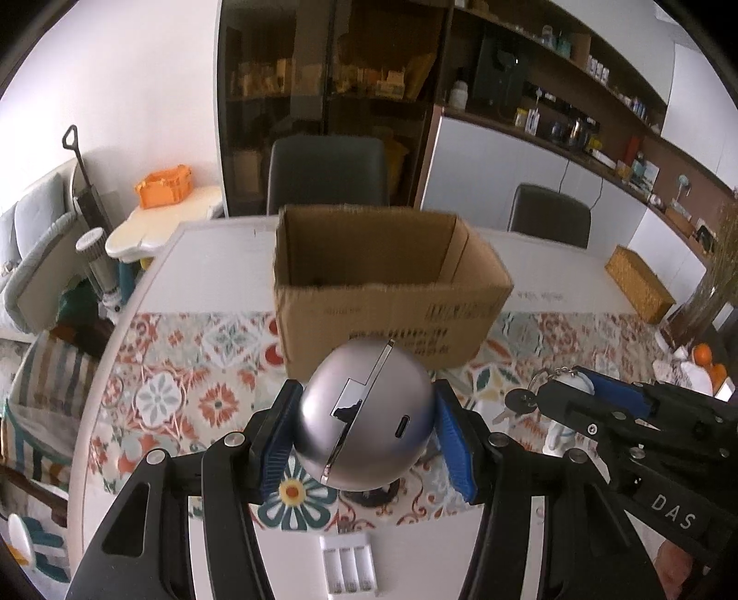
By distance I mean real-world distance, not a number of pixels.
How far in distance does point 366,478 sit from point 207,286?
1.430 ft

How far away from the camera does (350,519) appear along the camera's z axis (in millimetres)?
226

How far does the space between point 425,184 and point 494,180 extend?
29.7 cm

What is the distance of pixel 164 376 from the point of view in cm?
30.1

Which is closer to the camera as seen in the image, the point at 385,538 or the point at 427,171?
the point at 385,538

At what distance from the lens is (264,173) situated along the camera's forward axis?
1.058 m

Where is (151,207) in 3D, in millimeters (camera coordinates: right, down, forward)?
(-1115, -557, 1087)

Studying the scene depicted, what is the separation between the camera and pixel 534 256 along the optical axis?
0.614 metres

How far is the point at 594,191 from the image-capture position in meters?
0.956

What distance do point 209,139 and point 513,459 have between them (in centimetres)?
164.7

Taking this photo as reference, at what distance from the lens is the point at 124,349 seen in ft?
1.024

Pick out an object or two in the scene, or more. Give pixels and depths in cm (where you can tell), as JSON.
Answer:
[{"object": "open cardboard box", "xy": [387, 295], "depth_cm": 23.1}, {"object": "table", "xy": [221, 240], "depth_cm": 51.1}, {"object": "white battery holder", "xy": [348, 565]}]

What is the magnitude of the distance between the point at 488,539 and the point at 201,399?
339 millimetres

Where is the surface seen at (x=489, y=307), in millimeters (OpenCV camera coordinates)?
(124, -6, 268)

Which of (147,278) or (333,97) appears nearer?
(147,278)

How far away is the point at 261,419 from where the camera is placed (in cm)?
8.8

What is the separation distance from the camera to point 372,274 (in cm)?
40.1

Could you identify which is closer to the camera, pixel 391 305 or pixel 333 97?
pixel 391 305
